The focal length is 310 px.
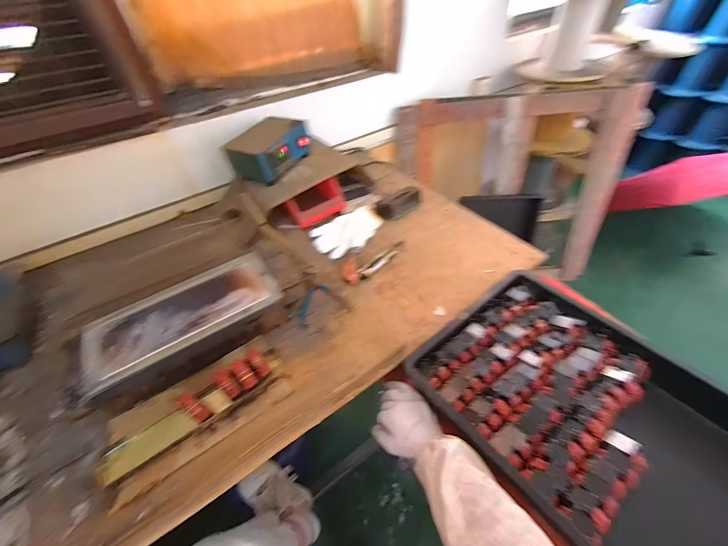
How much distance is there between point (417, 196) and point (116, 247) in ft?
2.970

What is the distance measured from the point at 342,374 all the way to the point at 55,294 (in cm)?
74.3

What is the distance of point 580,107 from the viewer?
1.261 metres

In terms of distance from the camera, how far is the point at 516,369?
56.4 centimetres

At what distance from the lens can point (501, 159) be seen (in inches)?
50.50

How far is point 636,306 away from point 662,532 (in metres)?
1.396

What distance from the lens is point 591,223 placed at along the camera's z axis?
1.464 metres

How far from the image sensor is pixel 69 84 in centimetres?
73.9

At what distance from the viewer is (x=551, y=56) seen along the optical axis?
1.339m

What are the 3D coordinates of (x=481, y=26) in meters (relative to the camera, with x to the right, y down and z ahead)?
(0.485, -1.018, 1.268)

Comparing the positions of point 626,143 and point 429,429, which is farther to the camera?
point 626,143

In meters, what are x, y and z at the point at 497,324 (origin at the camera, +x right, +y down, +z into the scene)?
(0.276, 0.106, 0.634)

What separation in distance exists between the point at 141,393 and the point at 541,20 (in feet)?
6.072

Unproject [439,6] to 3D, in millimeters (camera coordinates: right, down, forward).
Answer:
(269, -948, 1094)

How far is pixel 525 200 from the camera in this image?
1.331 meters

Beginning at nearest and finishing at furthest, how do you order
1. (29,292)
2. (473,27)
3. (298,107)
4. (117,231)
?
(29,292) < (117,231) < (298,107) < (473,27)

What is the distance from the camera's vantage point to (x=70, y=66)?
0.721 m

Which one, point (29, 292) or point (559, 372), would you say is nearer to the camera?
point (559, 372)

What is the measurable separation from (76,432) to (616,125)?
1.883 metres

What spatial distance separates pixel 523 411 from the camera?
0.531m

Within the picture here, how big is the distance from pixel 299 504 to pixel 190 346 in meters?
0.560

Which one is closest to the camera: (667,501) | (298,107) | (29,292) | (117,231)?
(667,501)

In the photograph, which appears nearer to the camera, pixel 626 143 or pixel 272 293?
pixel 272 293
